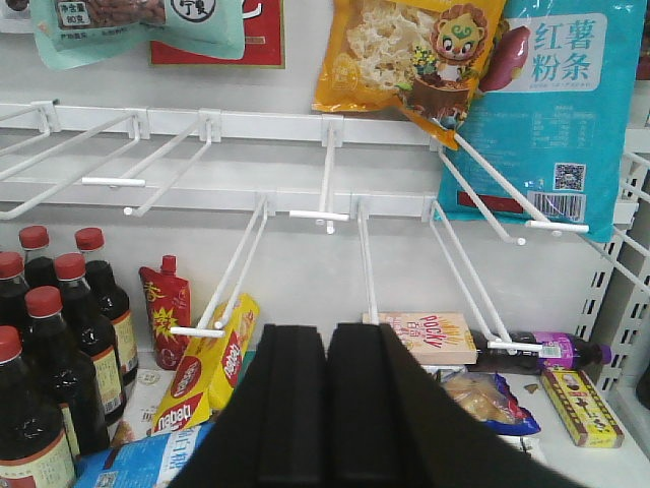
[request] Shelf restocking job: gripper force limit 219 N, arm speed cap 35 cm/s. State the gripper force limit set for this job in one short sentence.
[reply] The gripper force limit is 219 N.
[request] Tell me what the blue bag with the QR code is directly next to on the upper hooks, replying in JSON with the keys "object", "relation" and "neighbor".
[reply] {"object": "blue bag with QR code", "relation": "next to", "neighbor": "orange bag with a cartoon lion"}
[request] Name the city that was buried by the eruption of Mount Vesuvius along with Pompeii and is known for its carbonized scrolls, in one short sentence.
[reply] The city was Herculaneum.
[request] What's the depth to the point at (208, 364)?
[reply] Roughly 61.2 centimetres.
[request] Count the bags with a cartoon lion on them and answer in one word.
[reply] One
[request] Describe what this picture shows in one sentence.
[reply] A black gripper reaches toward a white store-style display with hanging hooks, bagged foods at the top, and dark bottles with red caps and assorted packages on the surface below.
